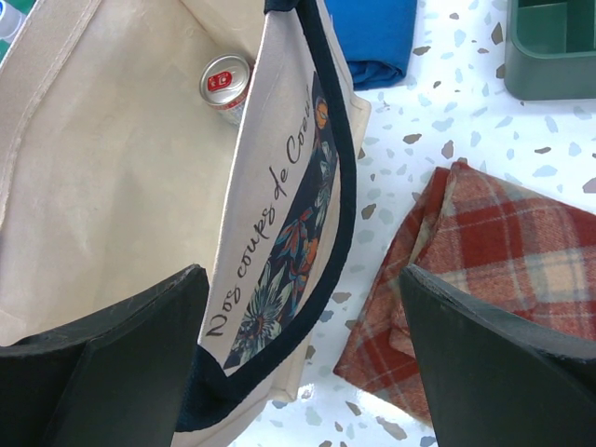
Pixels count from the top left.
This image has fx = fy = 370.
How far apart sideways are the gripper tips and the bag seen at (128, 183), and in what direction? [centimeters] 15.6 cm to the left
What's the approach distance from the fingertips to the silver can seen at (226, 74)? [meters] 0.232 m
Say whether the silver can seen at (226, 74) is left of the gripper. Yes
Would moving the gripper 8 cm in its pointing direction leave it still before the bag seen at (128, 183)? Yes
